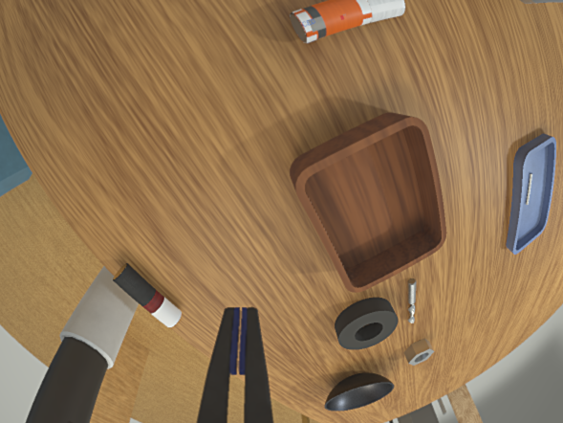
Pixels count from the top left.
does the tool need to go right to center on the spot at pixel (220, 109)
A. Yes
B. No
B. No
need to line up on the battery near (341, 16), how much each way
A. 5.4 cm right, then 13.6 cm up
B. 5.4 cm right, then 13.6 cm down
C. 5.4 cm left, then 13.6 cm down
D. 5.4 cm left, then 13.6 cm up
A. 5.4 cm right, then 13.6 cm up
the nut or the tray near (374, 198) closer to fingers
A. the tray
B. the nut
A. the tray
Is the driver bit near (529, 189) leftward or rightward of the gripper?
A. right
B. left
A. right
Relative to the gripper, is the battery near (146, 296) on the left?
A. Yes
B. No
A. Yes
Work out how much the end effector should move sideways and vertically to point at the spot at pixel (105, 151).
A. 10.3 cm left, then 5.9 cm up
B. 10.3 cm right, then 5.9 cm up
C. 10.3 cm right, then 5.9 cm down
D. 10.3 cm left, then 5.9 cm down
A. 10.3 cm left, then 5.9 cm up
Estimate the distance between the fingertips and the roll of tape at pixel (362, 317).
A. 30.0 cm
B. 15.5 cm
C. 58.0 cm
B. 15.5 cm
